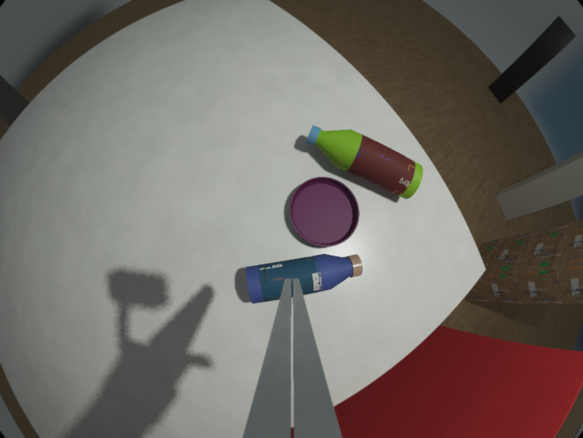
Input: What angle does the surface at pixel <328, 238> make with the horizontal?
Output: 1 deg
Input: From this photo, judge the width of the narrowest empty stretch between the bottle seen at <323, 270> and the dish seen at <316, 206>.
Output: 1.1 cm
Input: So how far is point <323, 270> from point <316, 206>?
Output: 10.1 cm
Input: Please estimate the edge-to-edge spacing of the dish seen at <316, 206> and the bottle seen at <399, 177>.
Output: 1.9 cm
